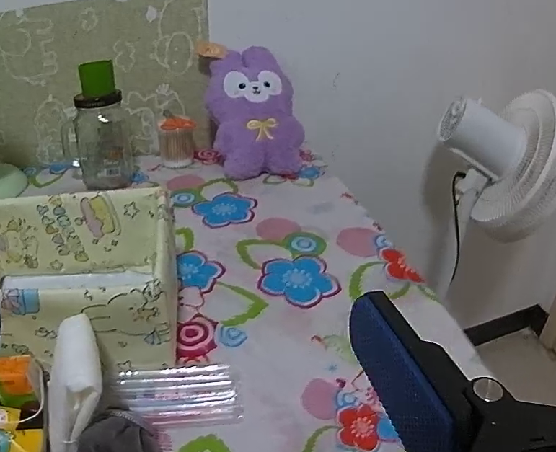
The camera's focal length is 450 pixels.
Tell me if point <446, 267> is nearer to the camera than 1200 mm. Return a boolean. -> True
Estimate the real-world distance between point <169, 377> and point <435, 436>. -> About 249 mm.
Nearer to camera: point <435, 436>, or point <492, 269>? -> Point <435, 436>.
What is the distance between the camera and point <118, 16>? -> About 622 mm.
